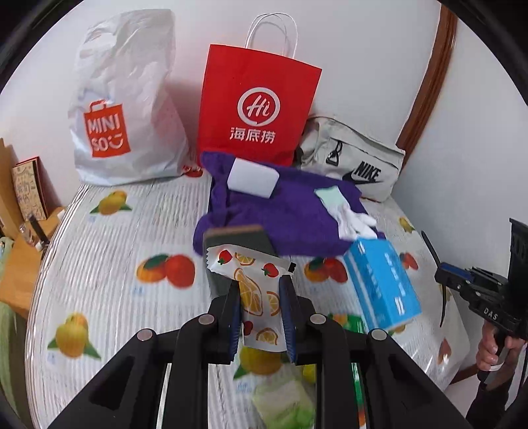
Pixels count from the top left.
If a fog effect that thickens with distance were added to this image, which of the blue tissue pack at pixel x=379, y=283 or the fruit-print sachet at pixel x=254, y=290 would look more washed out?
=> the blue tissue pack
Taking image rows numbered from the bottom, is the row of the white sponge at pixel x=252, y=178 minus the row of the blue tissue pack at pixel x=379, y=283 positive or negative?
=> positive
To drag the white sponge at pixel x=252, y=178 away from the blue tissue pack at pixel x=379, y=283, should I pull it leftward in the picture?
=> yes
